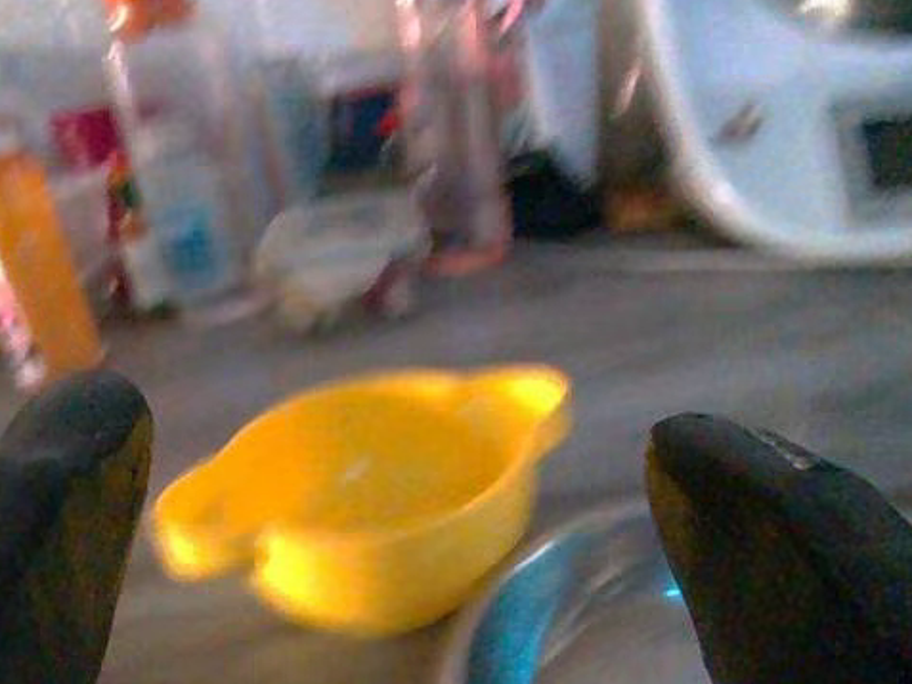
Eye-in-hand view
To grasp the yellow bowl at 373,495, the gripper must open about 11.9 centimetres.
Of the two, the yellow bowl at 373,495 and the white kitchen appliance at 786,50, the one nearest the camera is the yellow bowl.
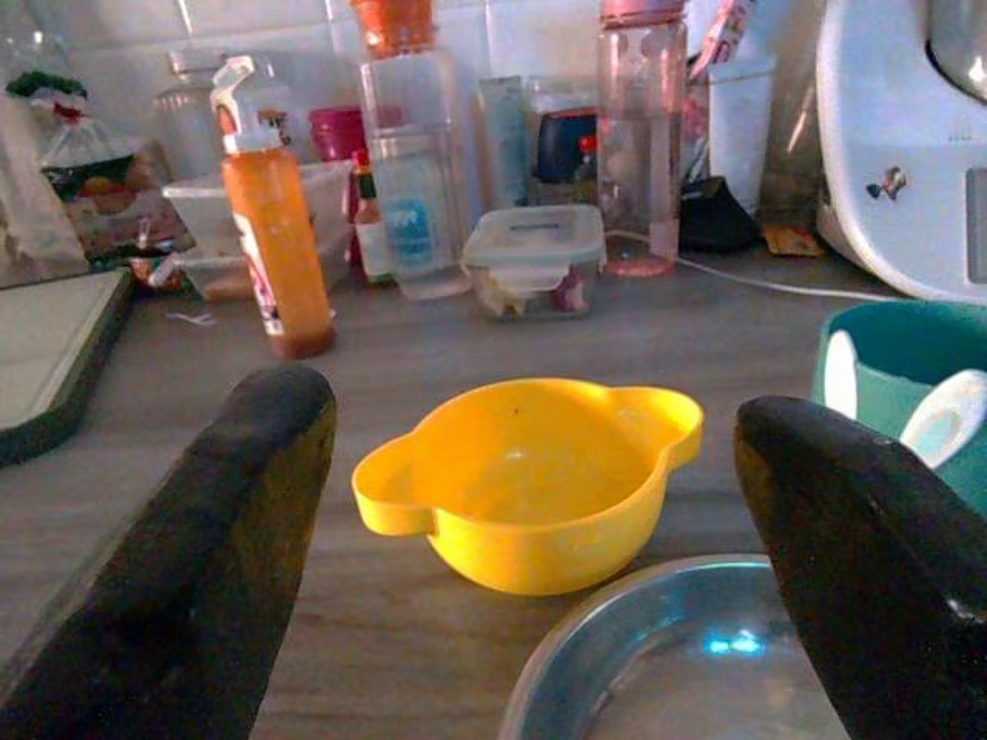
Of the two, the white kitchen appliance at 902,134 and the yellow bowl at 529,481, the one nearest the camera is the yellow bowl.
